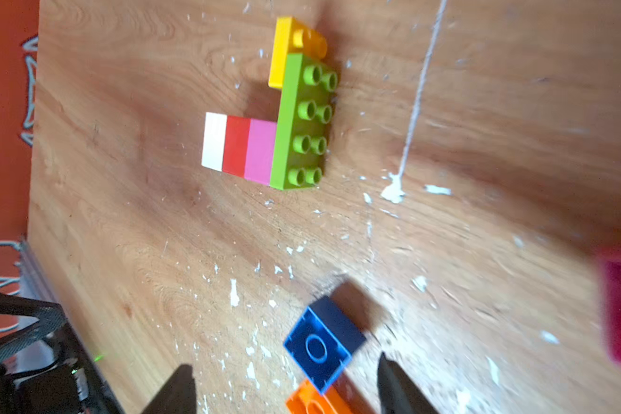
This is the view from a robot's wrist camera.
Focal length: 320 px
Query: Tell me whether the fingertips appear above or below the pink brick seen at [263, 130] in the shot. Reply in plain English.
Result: The fingertips appear below the pink brick seen at [263, 130] in the shot.
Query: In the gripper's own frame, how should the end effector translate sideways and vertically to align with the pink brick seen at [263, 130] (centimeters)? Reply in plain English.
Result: To center the pink brick seen at [263, 130] on the tool axis, the gripper moves 1.4 centimeters to the left and 4.2 centimeters up.
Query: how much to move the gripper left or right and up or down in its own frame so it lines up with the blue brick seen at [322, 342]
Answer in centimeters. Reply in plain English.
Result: The in-plane displacement from the gripper axis to the blue brick seen at [322, 342] amounts to 1.8 centimeters to the right and 5.1 centimeters down.
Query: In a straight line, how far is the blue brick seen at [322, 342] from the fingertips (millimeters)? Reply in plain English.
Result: From the end effector fingertips to the blue brick seen at [322, 342] it is 78 millimeters.
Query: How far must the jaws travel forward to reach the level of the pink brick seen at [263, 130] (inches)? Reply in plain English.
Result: Along where the gripper points, the separation between its tips and the pink brick seen at [263, 130] is 4.2 inches.
